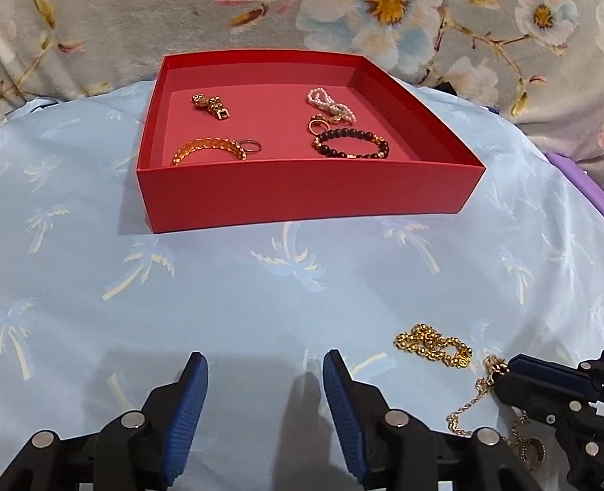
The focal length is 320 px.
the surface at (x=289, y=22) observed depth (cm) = 37
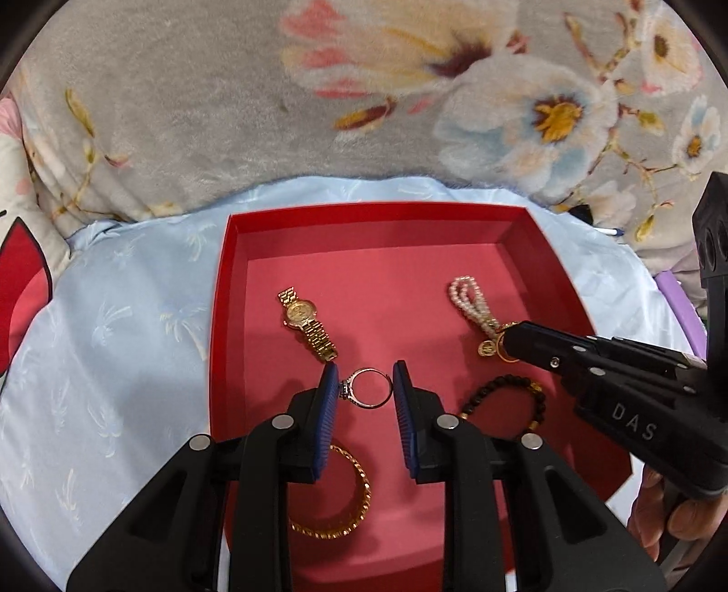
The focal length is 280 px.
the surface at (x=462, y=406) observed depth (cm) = 16
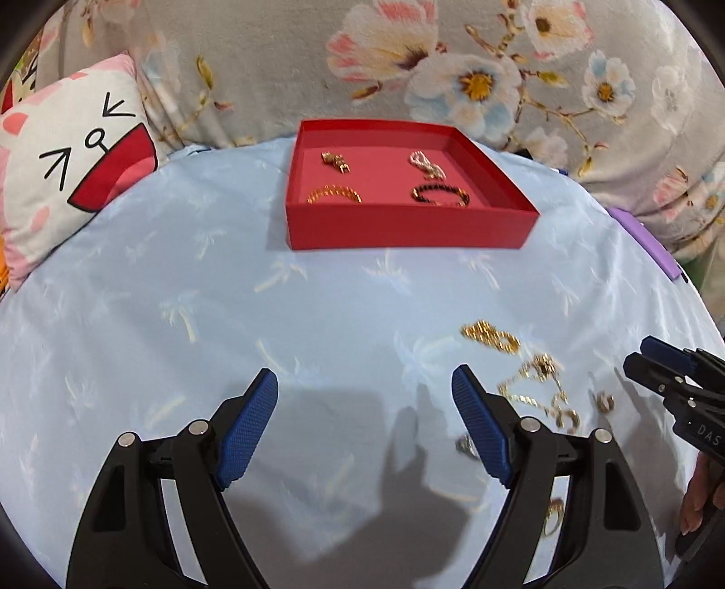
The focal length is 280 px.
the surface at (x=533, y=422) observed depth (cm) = 7
